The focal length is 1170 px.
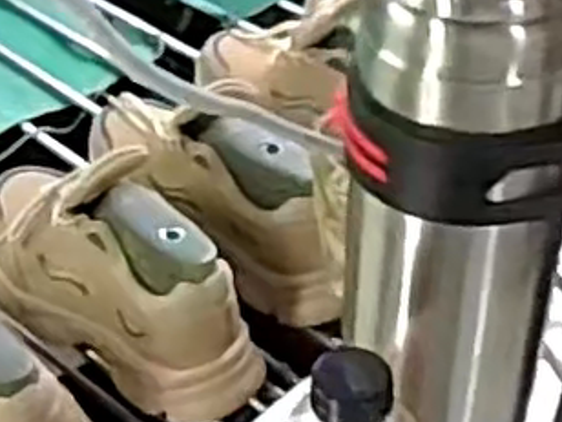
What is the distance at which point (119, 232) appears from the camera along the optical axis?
0.840m

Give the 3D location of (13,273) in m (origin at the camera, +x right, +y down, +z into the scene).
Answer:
(-0.212, 0.049, 0.912)

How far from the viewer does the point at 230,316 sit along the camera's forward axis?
32.51 inches

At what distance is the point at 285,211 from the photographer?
2.935ft

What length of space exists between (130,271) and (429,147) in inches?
14.13

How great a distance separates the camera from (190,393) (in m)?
0.844

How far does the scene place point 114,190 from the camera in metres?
0.843

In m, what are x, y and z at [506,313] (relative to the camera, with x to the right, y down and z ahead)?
(0.114, 0.052, 0.613)

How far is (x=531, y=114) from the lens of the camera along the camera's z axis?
0.531 metres

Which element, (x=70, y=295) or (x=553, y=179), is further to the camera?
(x=70, y=295)

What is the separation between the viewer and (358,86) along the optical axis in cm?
54.1

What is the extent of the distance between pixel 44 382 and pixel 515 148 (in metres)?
0.363

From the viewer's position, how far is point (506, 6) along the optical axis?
1.644 ft

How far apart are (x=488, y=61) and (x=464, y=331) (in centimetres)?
16.4

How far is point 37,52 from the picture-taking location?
126.2 cm

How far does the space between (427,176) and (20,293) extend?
1.551 feet

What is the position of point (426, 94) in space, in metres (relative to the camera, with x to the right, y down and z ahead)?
(0.063, -0.051, 0.526)

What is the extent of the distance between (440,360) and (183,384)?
262 millimetres

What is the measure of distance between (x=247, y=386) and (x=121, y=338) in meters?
0.100
